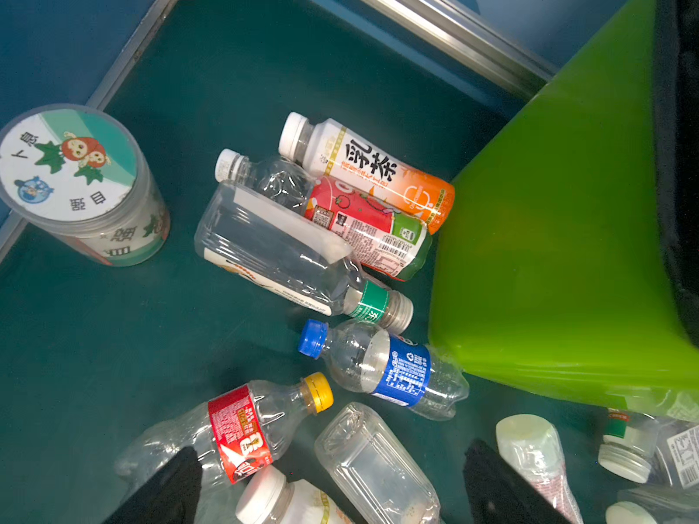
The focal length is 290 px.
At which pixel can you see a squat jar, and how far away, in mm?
(78, 181), 180 mm

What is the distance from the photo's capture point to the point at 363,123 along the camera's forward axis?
1.243 feet

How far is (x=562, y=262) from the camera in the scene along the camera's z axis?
20.2cm

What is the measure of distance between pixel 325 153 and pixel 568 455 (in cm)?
42.5

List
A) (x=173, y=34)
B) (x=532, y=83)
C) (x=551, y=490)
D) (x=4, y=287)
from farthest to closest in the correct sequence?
(x=532, y=83), (x=173, y=34), (x=551, y=490), (x=4, y=287)

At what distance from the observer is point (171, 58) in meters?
0.32

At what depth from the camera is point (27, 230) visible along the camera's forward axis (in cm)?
23.2

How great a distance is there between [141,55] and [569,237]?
0.42 metres

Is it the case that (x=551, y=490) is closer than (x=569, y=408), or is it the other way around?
(x=551, y=490)

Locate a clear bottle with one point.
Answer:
(378, 467)

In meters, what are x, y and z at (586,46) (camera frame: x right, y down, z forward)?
(0.173, -0.147, 0.243)

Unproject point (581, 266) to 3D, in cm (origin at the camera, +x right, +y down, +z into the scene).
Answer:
(14.0, 0.3, 18.9)

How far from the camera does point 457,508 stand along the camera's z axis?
0.950 ft

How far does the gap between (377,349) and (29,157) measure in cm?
26.8

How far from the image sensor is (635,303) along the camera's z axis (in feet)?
0.51

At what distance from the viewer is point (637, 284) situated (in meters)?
0.16

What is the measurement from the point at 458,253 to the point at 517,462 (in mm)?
192

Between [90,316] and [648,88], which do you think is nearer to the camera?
[648,88]

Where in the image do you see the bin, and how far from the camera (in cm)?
[551,253], 21.2 cm

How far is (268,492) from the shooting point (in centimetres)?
20.1
